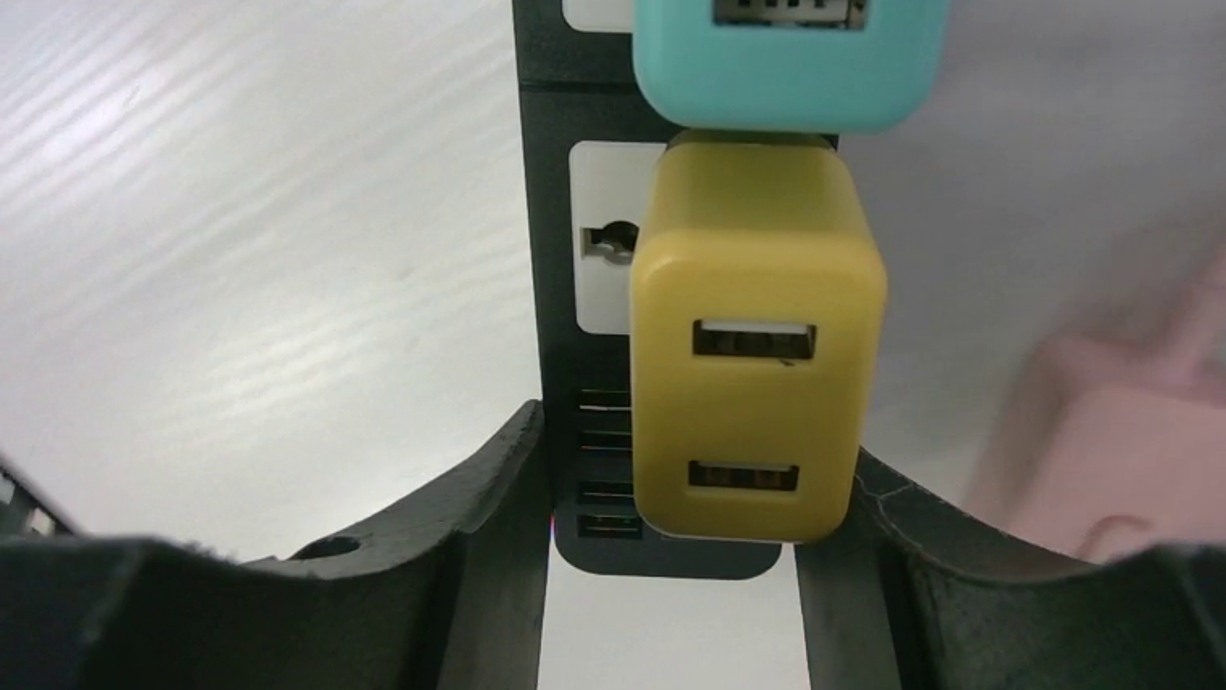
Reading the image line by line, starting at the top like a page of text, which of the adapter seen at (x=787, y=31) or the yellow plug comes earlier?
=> The adapter
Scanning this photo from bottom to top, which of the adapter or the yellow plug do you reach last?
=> The adapter
